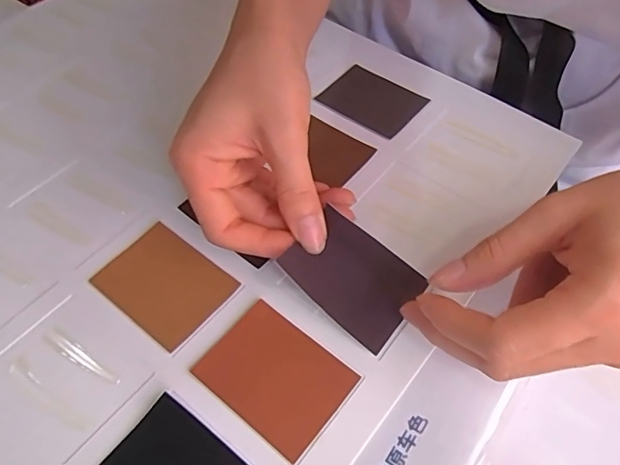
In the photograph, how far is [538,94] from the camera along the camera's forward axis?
31.4 centimetres

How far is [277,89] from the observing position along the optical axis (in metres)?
0.235

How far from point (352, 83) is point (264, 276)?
0.163m

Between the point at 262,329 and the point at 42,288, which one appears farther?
the point at 42,288

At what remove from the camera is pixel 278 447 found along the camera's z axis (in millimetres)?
218

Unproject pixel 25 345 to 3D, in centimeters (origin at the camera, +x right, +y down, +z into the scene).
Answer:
(-13.9, 5.6, 26.5)

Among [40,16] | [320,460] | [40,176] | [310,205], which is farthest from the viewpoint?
[40,16]

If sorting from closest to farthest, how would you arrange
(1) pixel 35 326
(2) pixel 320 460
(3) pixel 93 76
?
(2) pixel 320 460, (1) pixel 35 326, (3) pixel 93 76

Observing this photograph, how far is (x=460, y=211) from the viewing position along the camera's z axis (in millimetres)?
272

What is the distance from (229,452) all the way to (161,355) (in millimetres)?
60

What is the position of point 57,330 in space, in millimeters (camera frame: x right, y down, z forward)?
(-125, 49, 266)

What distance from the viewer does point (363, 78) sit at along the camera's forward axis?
346 millimetres

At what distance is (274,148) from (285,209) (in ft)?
0.100

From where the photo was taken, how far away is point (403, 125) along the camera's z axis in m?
0.313

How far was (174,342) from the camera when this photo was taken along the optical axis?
0.252 m

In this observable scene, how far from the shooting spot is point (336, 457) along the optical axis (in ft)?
0.697

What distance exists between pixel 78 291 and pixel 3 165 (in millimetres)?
118

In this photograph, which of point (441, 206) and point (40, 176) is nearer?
point (441, 206)

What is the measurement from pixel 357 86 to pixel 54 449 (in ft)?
0.891

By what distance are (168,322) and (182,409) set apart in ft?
0.152

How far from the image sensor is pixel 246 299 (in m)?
0.262

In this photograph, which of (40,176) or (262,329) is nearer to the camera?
(262,329)

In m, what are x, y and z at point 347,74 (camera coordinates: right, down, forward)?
(0.029, -0.117, 0.351)
